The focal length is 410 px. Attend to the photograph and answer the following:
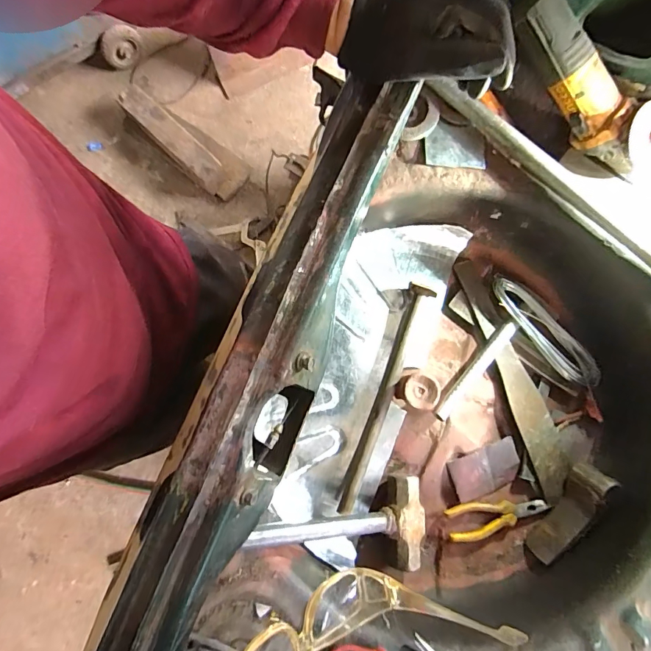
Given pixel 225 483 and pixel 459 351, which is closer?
pixel 225 483

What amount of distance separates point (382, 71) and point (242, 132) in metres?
1.37

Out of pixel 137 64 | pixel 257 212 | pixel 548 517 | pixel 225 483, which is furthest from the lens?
pixel 137 64

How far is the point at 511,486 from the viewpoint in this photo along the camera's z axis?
0.67 meters

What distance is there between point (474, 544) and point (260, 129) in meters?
1.48

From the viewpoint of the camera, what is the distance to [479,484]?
658 millimetres

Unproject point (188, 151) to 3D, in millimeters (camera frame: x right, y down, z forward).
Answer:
(-458, -581, 1383)

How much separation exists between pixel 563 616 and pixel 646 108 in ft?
2.15

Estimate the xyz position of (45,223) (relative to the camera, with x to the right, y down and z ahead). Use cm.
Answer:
(-17.6, -6.4, 26.0)

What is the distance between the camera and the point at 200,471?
0.31 metres

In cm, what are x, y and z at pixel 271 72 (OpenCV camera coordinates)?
(-20.2, -94.2, 154.0)

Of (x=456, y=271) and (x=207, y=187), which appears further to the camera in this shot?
(x=207, y=187)

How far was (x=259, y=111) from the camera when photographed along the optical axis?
155.1 centimetres

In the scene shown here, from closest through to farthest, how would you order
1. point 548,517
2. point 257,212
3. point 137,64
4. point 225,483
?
point 225,483, point 548,517, point 257,212, point 137,64

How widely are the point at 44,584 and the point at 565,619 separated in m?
1.49

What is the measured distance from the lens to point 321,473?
2.120 ft

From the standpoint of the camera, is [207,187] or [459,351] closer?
[459,351]

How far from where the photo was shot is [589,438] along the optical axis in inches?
26.78

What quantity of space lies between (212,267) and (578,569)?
2.158 ft

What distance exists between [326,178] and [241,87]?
1.49 metres

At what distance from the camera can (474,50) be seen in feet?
0.98

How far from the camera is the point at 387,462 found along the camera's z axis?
65.3cm

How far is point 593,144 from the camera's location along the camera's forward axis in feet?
1.85
